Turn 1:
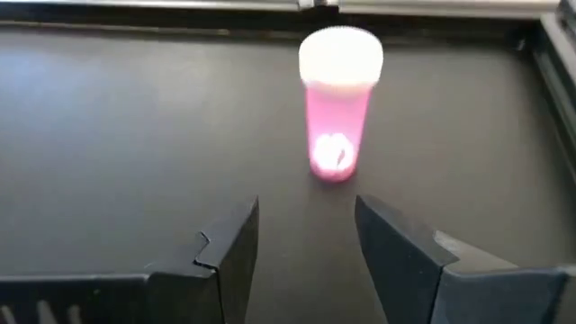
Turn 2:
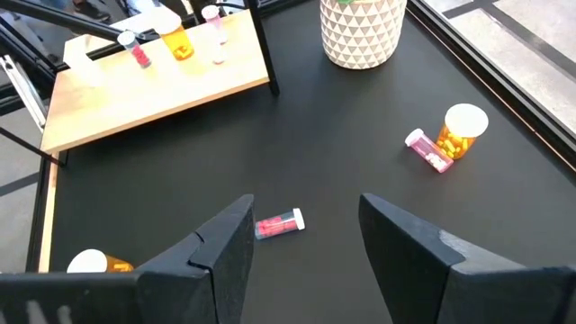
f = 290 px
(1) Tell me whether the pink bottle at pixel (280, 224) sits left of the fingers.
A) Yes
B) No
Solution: A
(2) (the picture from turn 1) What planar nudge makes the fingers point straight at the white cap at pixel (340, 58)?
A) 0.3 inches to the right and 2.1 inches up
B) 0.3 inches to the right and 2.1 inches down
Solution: A
